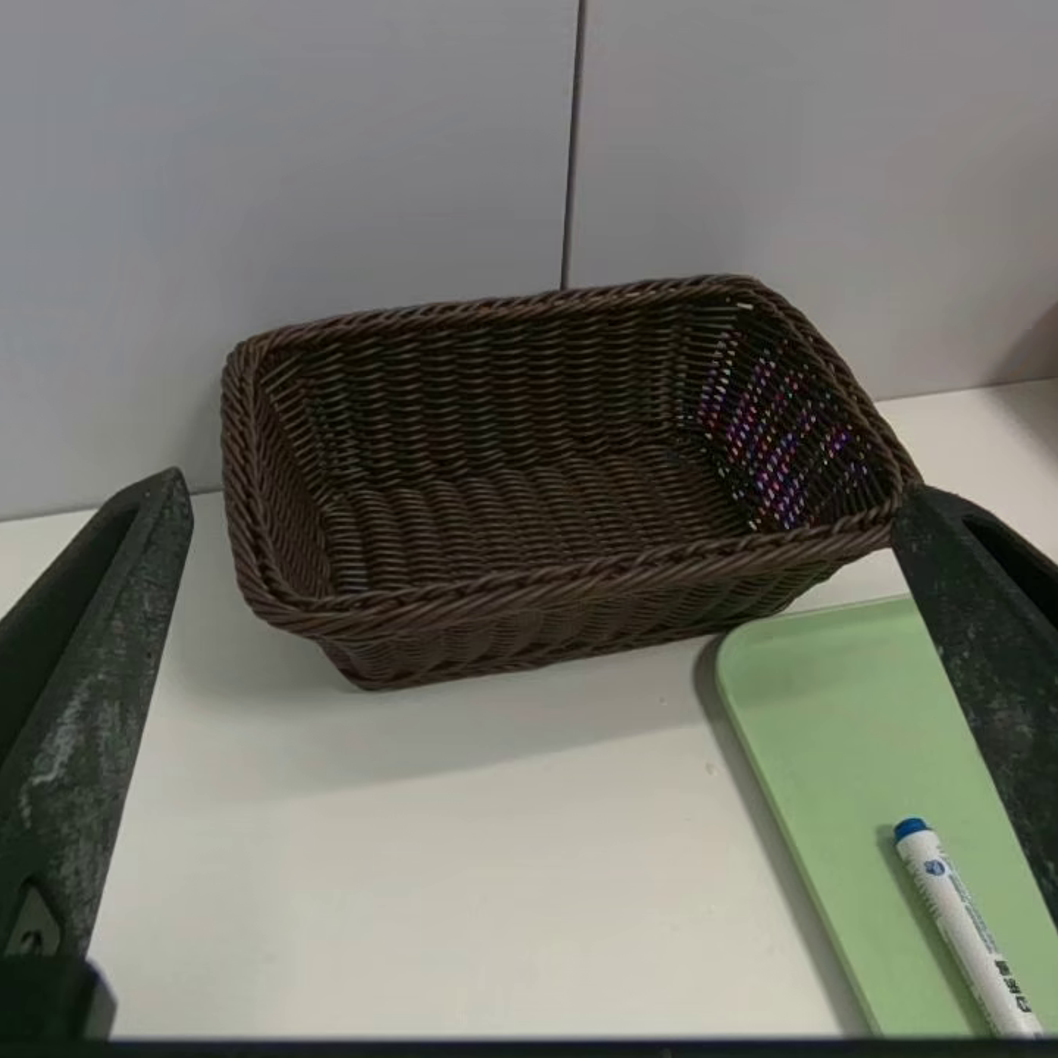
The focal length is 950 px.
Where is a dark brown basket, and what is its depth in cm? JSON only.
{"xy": [556, 475], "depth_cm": 54.9}
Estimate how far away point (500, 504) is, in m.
0.531
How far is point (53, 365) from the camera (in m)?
0.482
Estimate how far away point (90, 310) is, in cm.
46.5
